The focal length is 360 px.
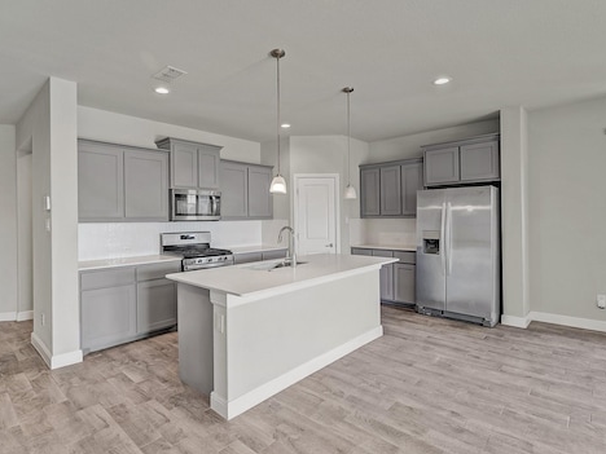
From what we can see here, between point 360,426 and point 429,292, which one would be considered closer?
point 360,426

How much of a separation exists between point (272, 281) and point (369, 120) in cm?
313

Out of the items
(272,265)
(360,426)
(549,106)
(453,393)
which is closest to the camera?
(360,426)

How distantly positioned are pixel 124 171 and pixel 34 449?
9.32 feet

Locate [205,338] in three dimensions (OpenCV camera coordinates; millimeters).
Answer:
(-754, 847, 2732)

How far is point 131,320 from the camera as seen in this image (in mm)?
3846

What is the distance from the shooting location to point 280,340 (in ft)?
9.54

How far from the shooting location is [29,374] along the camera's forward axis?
3066 millimetres

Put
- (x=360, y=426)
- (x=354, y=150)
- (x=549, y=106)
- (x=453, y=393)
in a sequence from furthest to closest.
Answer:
(x=354, y=150), (x=549, y=106), (x=453, y=393), (x=360, y=426)

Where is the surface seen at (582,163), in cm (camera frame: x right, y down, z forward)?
(327, -76, 444)

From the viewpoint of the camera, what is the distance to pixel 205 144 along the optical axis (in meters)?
4.89

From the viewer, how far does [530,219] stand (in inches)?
189

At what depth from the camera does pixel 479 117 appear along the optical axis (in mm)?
4878

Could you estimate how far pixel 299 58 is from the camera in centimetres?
291

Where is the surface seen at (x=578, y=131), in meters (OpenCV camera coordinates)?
(3.23, -1.14, 4.43)

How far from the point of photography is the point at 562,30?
2608 mm

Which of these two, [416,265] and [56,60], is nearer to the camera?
[56,60]

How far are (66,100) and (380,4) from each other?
2851 millimetres

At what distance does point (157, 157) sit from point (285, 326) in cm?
278

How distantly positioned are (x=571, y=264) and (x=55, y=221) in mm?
5720

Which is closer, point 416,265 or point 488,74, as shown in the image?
point 488,74

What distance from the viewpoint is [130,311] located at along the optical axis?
3.83 m

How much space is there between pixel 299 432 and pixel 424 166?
413 centimetres
